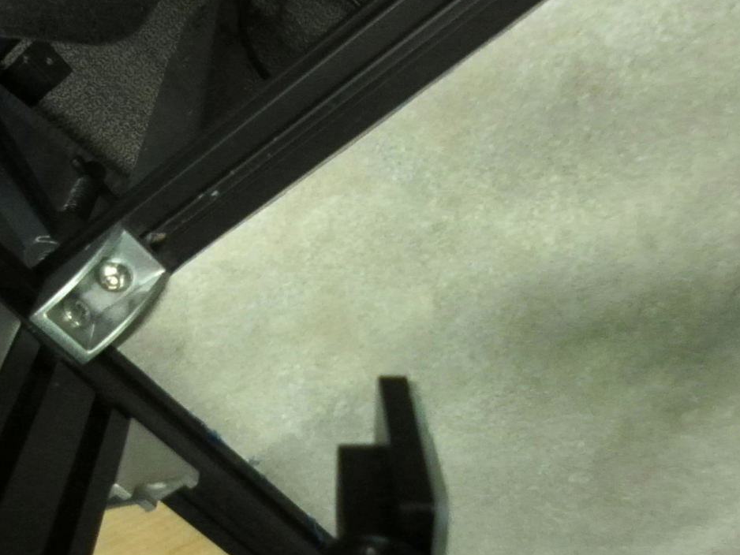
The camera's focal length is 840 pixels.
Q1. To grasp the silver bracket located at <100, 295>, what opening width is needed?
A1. In reality, the silver bracket located at <100, 295> is 0.023 m wide.

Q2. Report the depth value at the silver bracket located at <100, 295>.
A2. In this image, the depth of the silver bracket located at <100, 295> is roughly 0.226 m.

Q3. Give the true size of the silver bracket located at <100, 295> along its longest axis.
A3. At its longest, the silver bracket located at <100, 295> measures roughly 0.034 m.

